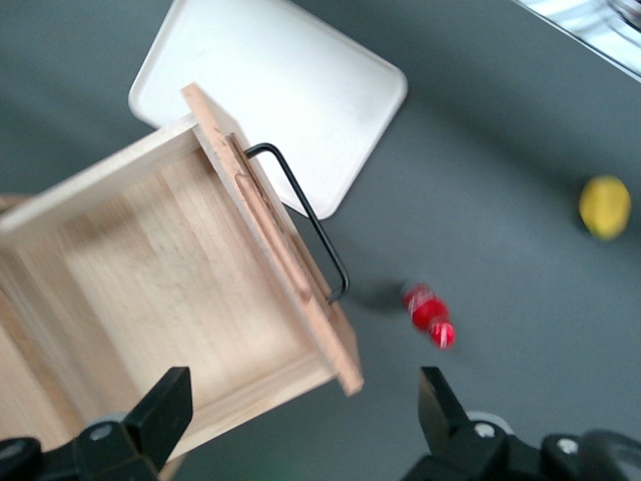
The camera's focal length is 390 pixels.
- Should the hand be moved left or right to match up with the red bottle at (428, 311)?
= right
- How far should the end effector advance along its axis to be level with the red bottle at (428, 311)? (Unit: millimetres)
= 355
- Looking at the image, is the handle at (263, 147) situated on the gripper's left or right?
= left
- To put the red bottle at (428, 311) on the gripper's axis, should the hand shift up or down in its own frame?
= down
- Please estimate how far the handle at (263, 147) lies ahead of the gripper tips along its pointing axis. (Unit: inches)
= 8.9
